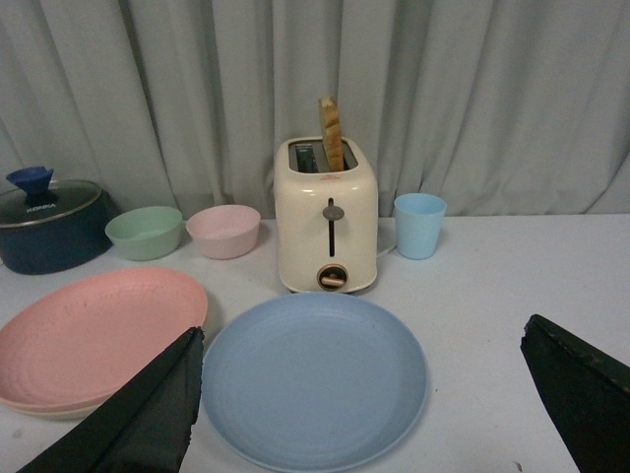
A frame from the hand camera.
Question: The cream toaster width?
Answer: 12.6 cm

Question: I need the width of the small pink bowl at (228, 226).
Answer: 11.3 cm

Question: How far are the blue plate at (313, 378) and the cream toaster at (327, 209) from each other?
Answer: 18.4 cm

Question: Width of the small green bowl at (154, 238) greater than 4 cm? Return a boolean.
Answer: True

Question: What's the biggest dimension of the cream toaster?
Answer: 19.3 cm

